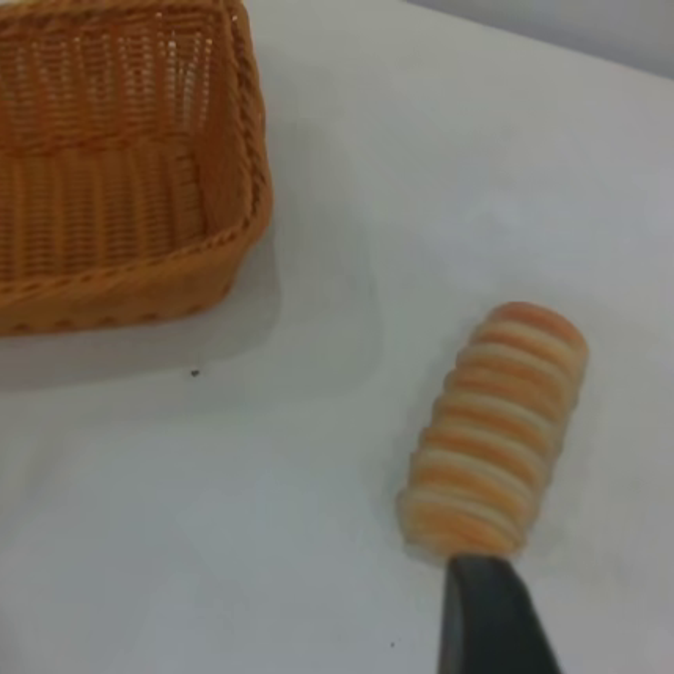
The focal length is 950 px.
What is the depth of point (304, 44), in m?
0.666
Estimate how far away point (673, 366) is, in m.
0.525
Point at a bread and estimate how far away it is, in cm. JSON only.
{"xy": [481, 467], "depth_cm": 45.4}
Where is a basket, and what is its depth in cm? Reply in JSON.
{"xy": [44, 165], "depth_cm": 60.5}
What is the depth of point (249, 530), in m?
0.484
